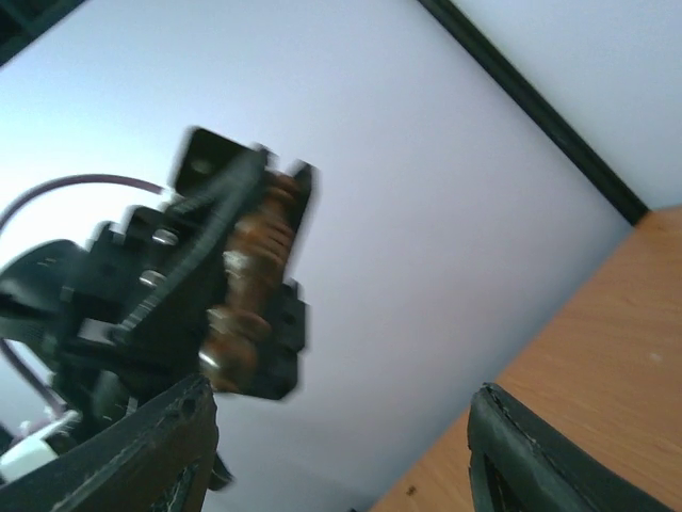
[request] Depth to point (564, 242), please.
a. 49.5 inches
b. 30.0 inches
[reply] b
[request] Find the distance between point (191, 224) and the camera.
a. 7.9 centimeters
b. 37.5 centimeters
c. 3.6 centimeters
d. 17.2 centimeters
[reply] d
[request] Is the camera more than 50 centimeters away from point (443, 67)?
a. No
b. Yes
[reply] b
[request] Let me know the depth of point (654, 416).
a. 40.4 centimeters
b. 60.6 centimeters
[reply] a
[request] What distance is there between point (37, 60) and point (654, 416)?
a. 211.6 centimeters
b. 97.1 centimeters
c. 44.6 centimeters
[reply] b
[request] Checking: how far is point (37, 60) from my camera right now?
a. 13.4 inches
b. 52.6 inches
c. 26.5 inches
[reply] c
